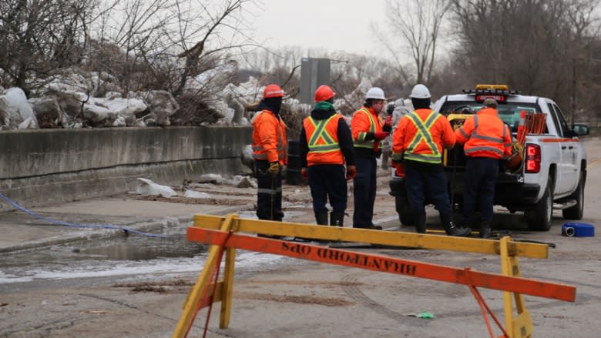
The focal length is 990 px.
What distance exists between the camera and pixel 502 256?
209 inches

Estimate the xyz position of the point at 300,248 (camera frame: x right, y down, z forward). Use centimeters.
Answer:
(0, 46, 570)

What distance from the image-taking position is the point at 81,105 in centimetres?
1598

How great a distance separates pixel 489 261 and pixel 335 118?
8.04 feet

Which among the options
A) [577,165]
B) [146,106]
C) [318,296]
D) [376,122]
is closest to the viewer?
[318,296]

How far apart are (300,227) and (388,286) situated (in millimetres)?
2460

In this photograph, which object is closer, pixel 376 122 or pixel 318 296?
pixel 318 296

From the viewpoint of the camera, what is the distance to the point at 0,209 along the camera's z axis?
41.5 ft

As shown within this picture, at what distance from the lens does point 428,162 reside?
11133mm

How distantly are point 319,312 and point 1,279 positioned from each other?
299 centimetres

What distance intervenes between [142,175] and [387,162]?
9911mm

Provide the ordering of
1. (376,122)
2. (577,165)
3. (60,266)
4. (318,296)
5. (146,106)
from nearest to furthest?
(318,296), (60,266), (376,122), (577,165), (146,106)

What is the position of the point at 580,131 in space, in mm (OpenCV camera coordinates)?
(4128, -556, 14547)

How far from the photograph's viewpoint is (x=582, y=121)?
78750 millimetres

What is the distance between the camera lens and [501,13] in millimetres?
79062

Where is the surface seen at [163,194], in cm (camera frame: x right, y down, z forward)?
(-218, 41, 1573)

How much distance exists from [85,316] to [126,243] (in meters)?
4.42

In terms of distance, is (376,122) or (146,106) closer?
(376,122)

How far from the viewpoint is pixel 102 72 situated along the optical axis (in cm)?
1842

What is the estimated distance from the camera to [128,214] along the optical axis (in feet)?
43.2

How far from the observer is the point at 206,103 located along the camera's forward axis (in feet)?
64.8

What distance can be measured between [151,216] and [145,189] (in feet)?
9.85

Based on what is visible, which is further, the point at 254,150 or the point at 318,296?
the point at 254,150
